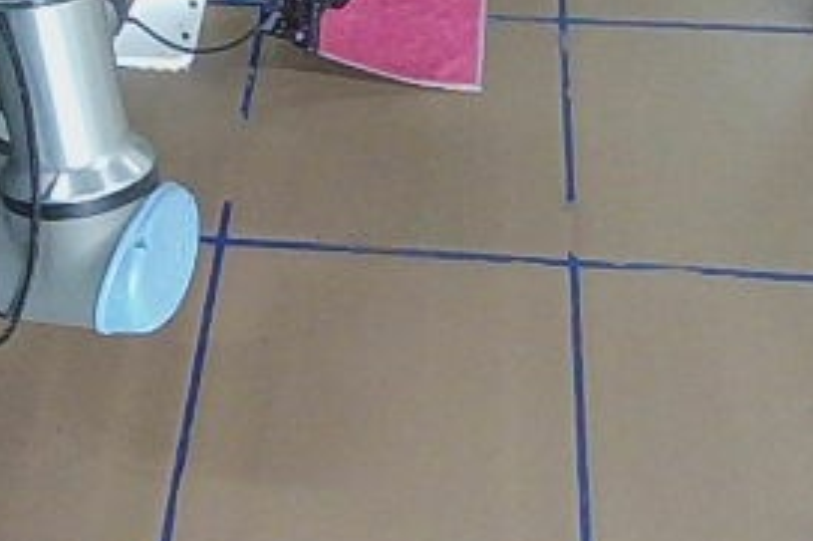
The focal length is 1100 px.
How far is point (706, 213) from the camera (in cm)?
127.4
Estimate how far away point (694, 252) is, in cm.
124.3
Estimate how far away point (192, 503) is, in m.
1.069
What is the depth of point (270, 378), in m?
1.152
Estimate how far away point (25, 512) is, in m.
1.064
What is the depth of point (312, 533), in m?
1.055
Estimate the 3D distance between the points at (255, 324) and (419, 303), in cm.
17.9
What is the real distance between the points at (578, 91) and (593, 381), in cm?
42.4
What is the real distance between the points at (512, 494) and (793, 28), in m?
0.785
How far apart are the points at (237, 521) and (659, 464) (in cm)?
41.8
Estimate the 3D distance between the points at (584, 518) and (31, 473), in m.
0.541
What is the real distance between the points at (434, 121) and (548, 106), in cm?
14.4
